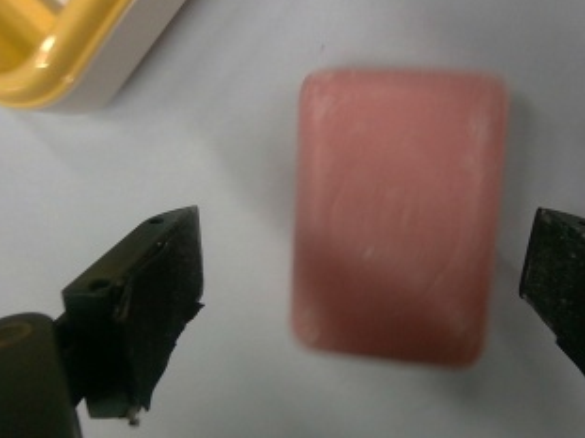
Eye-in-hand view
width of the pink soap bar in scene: 5.0 centimetres.
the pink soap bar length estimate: 7.4 centimetres.
